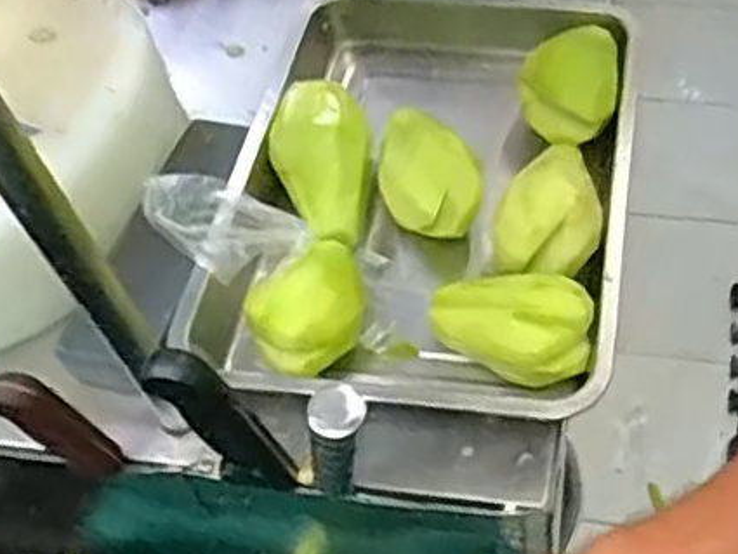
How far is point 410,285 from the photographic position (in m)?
0.724

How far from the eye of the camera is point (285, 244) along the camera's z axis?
73.5 cm

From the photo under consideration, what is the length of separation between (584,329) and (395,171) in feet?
0.616

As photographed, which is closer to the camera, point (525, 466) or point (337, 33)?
point (525, 466)

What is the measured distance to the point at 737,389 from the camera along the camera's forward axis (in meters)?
1.535

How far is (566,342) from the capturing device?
2.005 feet

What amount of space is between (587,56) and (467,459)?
339mm

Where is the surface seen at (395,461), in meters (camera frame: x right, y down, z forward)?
(0.018, 0.121, 0.656)

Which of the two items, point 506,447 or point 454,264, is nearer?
point 506,447

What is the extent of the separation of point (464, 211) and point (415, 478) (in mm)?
194

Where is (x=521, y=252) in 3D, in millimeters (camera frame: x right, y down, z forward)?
(104, -16, 663)

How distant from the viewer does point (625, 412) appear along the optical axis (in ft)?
5.131

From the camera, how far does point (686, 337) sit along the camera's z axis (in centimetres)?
157.5

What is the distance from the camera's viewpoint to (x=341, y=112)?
0.748 m

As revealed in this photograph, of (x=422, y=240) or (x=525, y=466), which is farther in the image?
(x=422, y=240)

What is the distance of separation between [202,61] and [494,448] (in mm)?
491

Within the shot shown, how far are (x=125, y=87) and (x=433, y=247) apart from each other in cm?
25.7

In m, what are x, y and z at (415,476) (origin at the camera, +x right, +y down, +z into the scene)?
(0.031, 0.129, 0.642)

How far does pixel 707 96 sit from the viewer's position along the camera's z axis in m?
1.912

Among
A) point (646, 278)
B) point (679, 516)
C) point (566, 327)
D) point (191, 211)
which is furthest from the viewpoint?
point (646, 278)

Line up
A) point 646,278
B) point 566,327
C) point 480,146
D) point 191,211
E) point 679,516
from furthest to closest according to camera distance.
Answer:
1. point 646,278
2. point 480,146
3. point 191,211
4. point 566,327
5. point 679,516

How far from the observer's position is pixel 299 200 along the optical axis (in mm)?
740

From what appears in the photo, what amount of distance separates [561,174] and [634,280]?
98.3 centimetres
